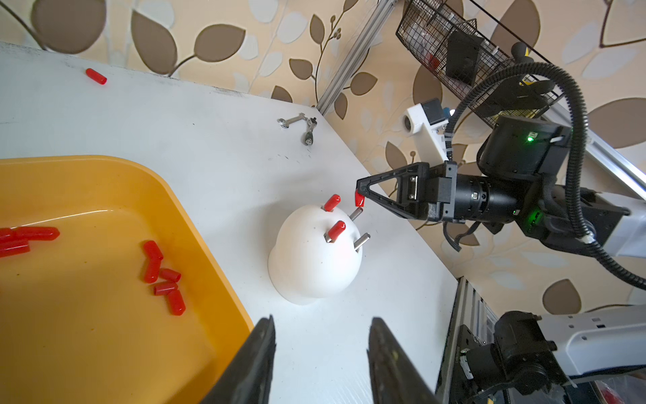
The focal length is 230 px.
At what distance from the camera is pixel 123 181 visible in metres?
0.233

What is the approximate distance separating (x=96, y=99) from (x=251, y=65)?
1.098 feet

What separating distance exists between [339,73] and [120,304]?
0.807m

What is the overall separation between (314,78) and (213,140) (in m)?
0.464

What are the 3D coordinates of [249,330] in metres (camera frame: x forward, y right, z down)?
(0.199, -0.065, 0.107)

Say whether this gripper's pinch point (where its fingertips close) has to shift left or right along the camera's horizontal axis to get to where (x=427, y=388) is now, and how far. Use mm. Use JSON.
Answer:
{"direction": "right", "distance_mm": 29}

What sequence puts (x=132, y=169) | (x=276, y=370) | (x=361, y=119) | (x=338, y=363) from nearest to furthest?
(x=132, y=169)
(x=276, y=370)
(x=338, y=363)
(x=361, y=119)

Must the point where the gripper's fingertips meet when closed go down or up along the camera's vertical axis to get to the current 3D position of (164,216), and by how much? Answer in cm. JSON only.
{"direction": "up", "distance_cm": 3.5}

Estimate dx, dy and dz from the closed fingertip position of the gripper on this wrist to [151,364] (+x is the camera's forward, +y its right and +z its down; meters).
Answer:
(0.099, -0.147, 0.081)

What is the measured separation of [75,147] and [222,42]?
343 millimetres

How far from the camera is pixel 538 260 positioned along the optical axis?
0.590m

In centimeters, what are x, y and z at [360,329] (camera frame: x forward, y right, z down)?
(34.8, 5.9, 18.6)

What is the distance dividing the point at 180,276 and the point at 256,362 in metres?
0.215

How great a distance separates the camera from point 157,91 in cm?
39.9

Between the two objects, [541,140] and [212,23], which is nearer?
[541,140]

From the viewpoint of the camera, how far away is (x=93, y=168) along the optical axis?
211mm

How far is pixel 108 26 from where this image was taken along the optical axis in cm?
35.4

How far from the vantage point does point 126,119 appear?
12.90 inches

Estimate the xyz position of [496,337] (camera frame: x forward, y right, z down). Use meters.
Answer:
(0.410, 0.317, 0.233)

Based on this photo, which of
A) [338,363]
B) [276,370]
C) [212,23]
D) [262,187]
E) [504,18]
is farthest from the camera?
[504,18]

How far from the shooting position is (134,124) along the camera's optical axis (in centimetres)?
33.1

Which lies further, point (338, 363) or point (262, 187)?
point (262, 187)

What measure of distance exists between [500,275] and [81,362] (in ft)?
2.764

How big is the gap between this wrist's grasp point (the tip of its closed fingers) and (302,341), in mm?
223

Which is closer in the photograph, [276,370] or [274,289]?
[276,370]

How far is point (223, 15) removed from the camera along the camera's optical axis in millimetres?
446

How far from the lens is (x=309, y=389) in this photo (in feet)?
0.840
